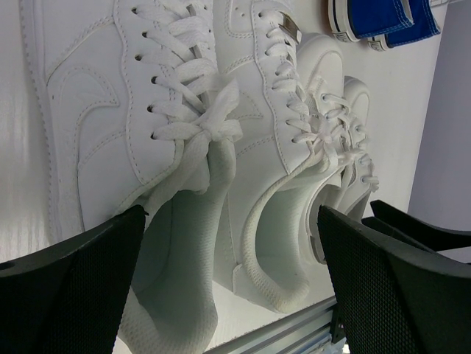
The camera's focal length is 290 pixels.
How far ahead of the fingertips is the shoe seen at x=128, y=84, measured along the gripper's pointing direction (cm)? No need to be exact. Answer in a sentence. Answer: In the gripper's forward direction, the gap from the tips to the shoe seen at x=128, y=84 measures 3 cm.
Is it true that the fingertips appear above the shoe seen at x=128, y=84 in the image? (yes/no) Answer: No.
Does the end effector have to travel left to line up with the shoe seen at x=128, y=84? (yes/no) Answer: yes
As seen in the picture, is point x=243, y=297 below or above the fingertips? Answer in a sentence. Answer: Point x=243, y=297 appears below the fingertips in the picture.
